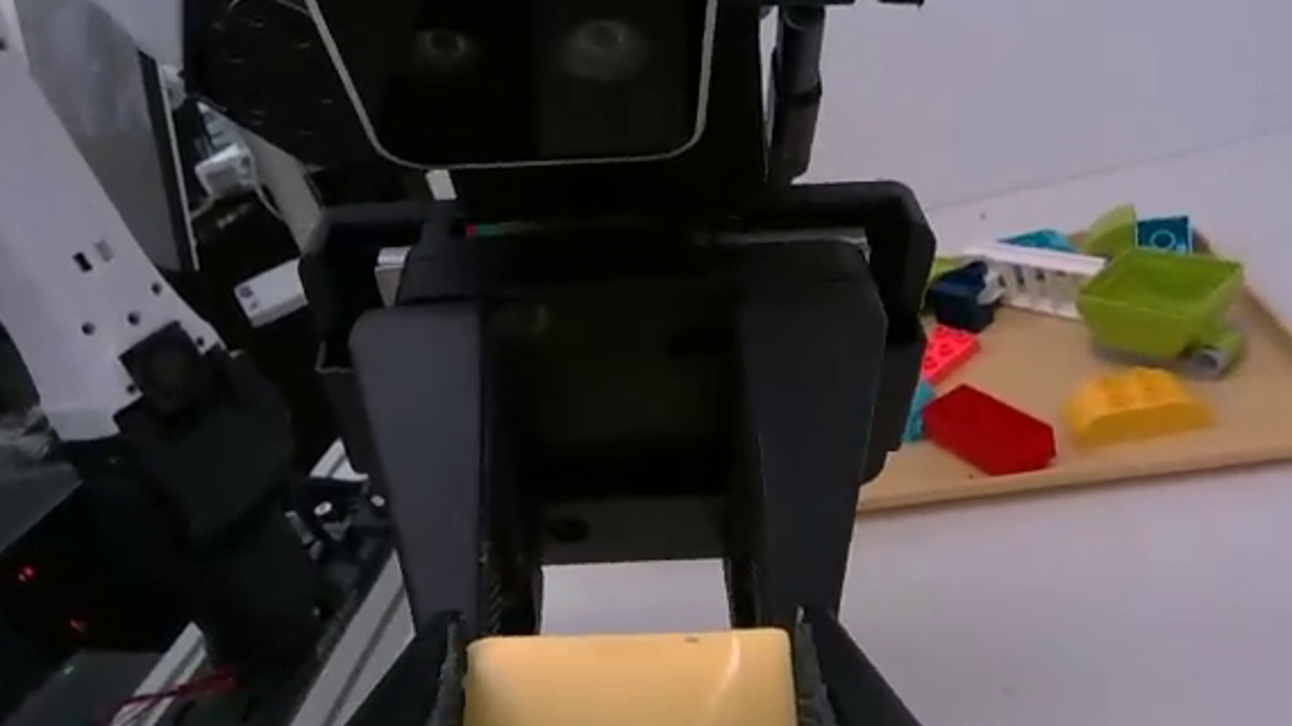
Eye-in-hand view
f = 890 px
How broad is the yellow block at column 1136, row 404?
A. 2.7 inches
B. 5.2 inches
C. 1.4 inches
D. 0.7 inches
C
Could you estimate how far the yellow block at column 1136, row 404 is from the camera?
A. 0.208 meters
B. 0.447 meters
B
